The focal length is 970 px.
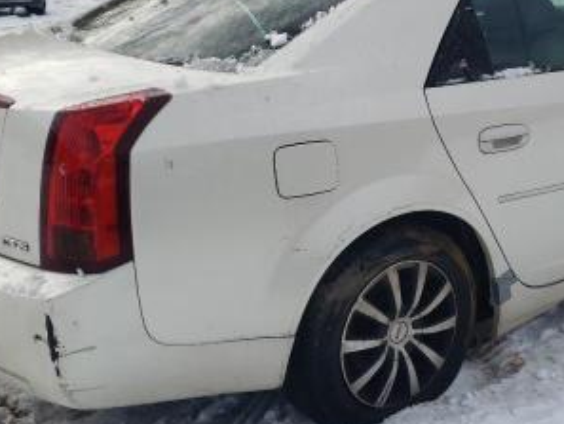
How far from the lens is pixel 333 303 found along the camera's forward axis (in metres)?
2.97

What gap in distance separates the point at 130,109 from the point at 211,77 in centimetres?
32

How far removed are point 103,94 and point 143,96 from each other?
0.12 metres

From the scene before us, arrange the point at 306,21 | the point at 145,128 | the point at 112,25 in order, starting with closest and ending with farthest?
1. the point at 145,128
2. the point at 306,21
3. the point at 112,25

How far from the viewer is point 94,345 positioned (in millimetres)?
2684

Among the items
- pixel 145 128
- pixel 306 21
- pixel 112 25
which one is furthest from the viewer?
pixel 112 25

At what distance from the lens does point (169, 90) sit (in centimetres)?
276

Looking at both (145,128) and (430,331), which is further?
(430,331)

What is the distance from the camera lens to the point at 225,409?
3.40m

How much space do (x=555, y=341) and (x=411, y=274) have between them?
973mm

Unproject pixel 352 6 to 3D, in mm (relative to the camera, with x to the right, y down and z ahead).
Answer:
(230, -670, 3140)

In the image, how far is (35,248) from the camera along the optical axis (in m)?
2.74

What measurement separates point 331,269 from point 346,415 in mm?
508

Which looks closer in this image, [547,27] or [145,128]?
[145,128]

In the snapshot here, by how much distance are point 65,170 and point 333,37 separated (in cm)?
94

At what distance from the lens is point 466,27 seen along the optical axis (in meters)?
3.29

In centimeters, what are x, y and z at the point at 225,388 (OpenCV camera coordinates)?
(-17, 53, 295)

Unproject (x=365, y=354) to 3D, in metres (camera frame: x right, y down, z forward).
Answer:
(0.27, 0.46, 3.13)

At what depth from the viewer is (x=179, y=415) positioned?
11.1 ft

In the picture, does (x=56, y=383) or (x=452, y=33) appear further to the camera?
(x=452, y=33)

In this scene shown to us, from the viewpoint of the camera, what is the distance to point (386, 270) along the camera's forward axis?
3059 mm

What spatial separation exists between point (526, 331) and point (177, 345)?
170 cm

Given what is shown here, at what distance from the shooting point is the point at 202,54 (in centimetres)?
316
